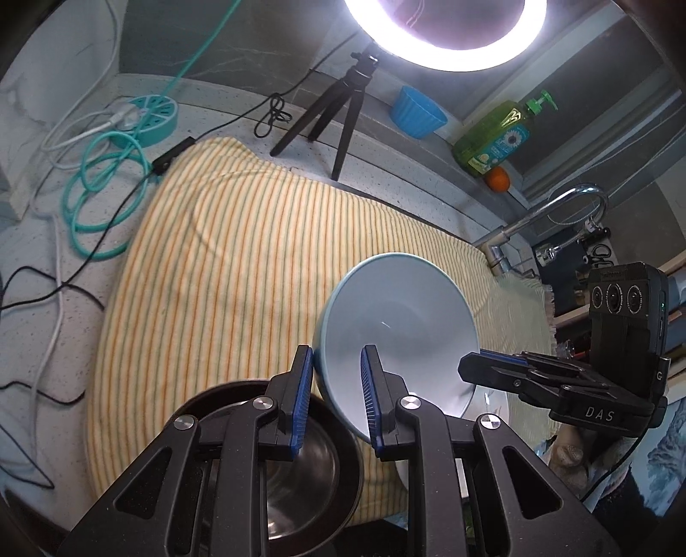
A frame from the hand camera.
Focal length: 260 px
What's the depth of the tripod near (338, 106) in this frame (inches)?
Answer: 12.6
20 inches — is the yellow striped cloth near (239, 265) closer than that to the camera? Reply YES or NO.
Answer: YES
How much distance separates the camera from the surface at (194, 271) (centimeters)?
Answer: 21.9
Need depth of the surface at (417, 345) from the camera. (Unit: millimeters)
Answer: 169
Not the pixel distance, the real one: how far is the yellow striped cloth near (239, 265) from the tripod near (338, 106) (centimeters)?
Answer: 27.0
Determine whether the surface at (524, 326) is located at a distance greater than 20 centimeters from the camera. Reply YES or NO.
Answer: YES
